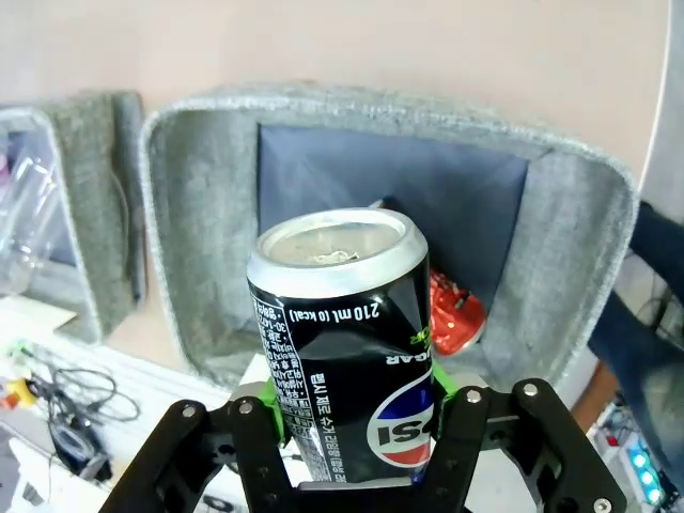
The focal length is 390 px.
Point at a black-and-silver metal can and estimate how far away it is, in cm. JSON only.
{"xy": [344, 342], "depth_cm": 9.9}
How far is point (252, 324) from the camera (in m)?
0.35
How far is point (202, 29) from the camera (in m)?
0.27
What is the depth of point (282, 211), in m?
0.31
